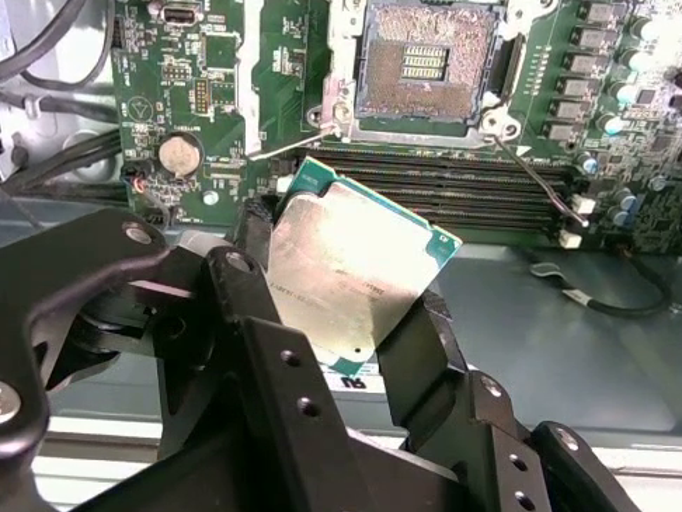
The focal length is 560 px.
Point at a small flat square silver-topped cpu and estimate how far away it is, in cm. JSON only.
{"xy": [345, 267], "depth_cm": 14.4}
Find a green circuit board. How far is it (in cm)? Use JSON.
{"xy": [190, 93], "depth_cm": 26.1}
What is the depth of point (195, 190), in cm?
29.0
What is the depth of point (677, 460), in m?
0.18
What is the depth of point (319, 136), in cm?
26.7
